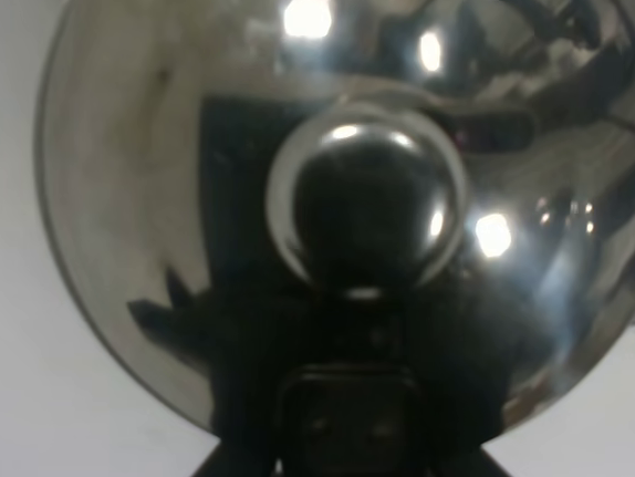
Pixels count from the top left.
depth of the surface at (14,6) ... 285 mm
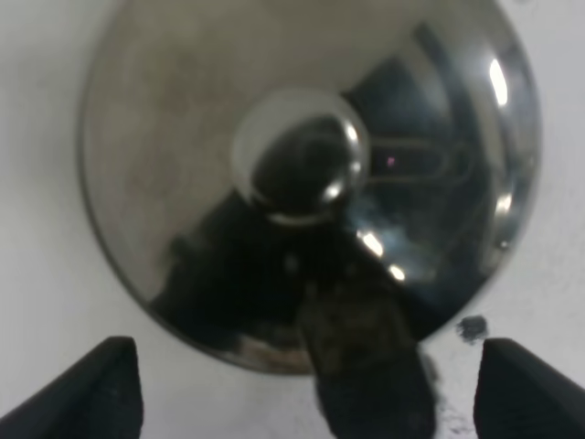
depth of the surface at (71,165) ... 199 mm
